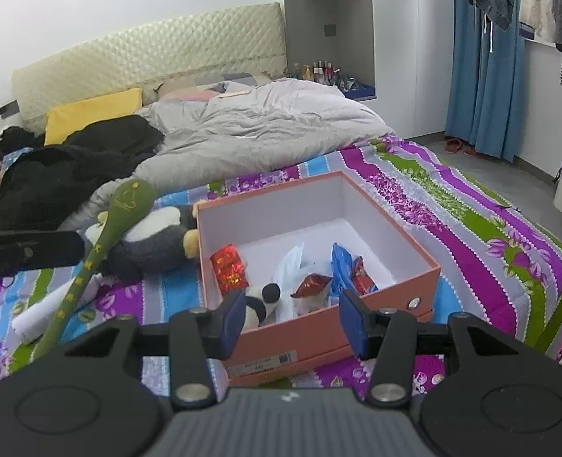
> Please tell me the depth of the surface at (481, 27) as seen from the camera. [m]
About 1.657 m
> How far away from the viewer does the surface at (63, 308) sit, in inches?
About 20.1 in
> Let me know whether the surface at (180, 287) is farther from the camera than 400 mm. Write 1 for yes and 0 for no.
1
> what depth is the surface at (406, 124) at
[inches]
About 85.6 in
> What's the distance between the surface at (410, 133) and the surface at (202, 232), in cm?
About 209.1 cm
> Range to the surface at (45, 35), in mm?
About 1449 mm
